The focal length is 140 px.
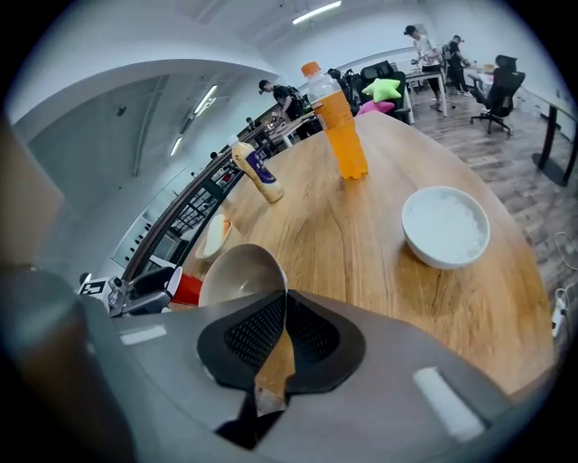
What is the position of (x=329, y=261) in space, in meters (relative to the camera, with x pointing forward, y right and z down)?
(0.198, 0.060, 0.053)

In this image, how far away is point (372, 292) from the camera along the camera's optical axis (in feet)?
0.455

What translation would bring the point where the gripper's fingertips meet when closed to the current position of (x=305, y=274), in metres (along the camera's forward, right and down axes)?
(0.100, 0.033, 0.022)

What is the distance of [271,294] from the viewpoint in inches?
3.94

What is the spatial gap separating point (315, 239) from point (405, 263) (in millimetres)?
143

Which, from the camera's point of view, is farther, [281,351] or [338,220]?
[338,220]

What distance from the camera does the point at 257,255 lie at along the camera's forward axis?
139 millimetres

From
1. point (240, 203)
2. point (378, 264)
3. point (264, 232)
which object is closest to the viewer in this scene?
point (378, 264)

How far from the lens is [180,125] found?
3.277 meters

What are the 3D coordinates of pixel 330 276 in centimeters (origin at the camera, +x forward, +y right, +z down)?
(18.2, 5.9, 7.0)

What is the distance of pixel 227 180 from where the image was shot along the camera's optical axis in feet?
10.399

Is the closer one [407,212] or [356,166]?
[407,212]

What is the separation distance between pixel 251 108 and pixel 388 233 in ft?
19.048

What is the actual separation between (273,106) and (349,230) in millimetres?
5690

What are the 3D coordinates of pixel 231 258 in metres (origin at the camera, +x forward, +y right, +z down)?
(0.148, -0.066, 0.036)

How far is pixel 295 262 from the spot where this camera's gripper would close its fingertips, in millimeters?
127

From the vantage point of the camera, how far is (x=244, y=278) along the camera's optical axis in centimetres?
15.0

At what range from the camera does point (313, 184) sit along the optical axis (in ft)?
1.181

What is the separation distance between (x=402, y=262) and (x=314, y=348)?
0.144 meters

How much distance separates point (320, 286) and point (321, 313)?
4.51 inches

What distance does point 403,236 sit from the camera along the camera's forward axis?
15.5cm

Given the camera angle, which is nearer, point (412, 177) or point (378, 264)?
point (378, 264)

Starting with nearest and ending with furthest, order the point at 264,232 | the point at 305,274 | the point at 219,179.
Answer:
the point at 305,274, the point at 264,232, the point at 219,179

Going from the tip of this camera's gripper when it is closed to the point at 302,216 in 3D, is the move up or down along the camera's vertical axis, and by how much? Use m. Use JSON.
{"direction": "up", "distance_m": 0.075}

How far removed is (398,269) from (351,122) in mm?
251

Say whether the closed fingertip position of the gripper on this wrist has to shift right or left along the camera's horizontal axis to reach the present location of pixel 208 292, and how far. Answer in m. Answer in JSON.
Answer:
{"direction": "left", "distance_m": 0.089}

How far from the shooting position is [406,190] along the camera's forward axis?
18.9 centimetres
